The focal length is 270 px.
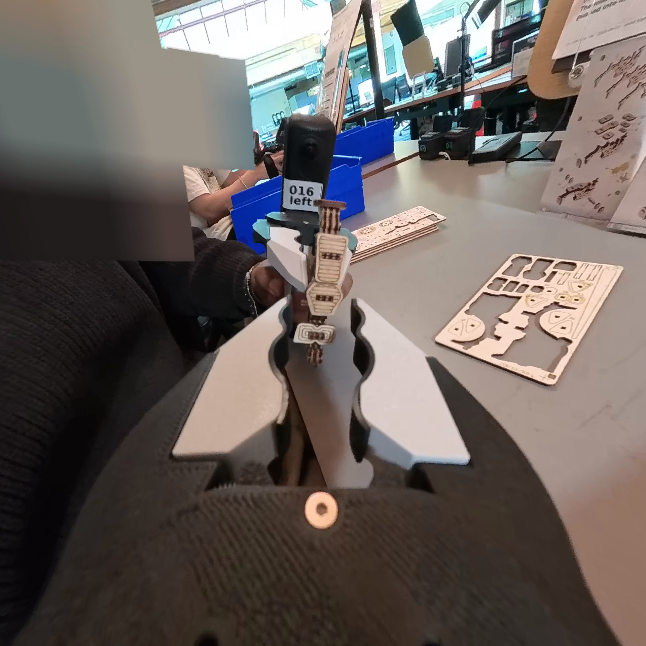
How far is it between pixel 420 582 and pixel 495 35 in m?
4.049

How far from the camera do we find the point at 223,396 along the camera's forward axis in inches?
3.04

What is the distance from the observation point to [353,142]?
91.6cm

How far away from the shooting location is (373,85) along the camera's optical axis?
146.0 centimetres

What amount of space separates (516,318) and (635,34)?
31.7 centimetres

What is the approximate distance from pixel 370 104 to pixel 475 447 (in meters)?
6.001

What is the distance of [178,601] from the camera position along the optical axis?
0.040m

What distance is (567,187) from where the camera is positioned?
33.7cm

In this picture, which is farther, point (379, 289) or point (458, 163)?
point (458, 163)

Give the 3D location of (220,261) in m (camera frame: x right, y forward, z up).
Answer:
(-0.132, 0.351, 0.080)

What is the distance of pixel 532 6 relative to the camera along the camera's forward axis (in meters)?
3.804

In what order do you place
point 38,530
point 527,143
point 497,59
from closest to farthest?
point 38,530 → point 527,143 → point 497,59

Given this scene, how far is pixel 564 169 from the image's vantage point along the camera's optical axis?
0.337 meters

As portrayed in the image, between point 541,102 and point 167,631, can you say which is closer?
point 167,631

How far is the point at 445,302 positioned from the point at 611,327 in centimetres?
12.6

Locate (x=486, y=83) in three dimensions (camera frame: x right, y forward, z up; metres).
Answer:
(1.111, 1.840, 1.625)

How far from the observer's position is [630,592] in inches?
4.57

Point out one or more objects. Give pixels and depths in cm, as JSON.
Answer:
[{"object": "blue bin", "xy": [349, 188], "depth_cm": 56.5}, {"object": "model", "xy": [328, 258], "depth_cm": 13.7}]
